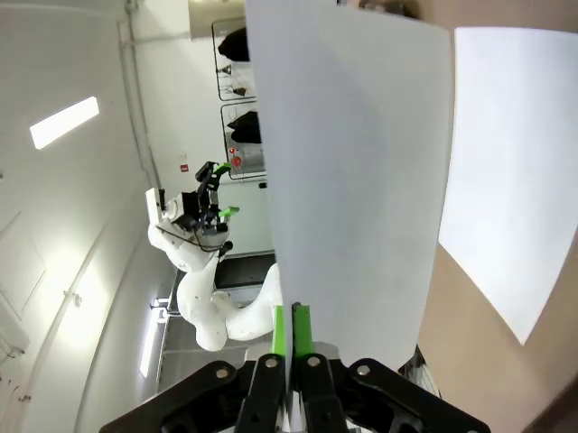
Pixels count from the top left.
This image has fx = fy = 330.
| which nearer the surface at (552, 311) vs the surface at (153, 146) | the surface at (552, 311) |
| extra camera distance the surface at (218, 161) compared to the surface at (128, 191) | 0.95 metres |
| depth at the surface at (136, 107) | 3.71 metres |
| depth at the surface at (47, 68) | 1.83 metres |
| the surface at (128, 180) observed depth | 3.55 metres |
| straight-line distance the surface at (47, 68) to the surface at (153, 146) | 2.39 metres |
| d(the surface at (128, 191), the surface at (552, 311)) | 3.96 metres |
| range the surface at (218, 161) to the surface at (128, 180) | 1.34 metres |
